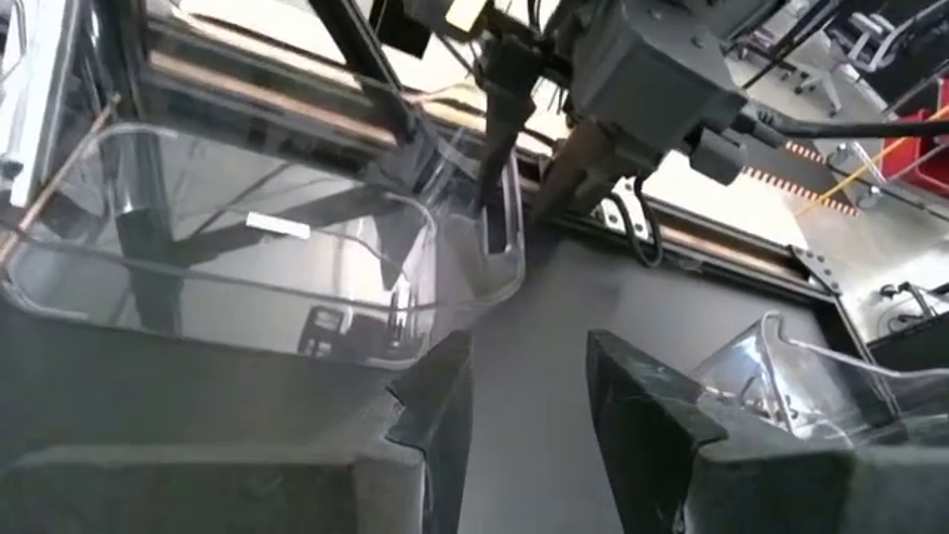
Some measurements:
Ignoring left-right and up-down, how far ahead of the fingers along the gripper's pointing direction is the white battery near (273, 223)? I need it in meters. Round it. -> 0.22 metres
left or right of the gripper, the white battery near (273, 223)? -> left
